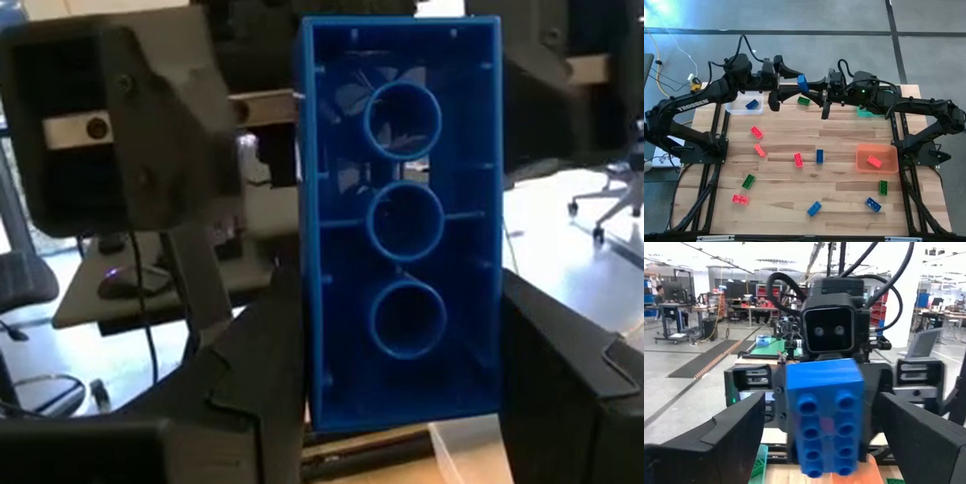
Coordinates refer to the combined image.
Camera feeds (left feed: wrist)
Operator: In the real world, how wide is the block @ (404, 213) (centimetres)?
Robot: Probably around 3.2 centimetres.
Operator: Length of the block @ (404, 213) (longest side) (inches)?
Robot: Somewhere around 2.4 inches.
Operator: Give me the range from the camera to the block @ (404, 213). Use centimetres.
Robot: It's roughly 9.4 centimetres from the lens.
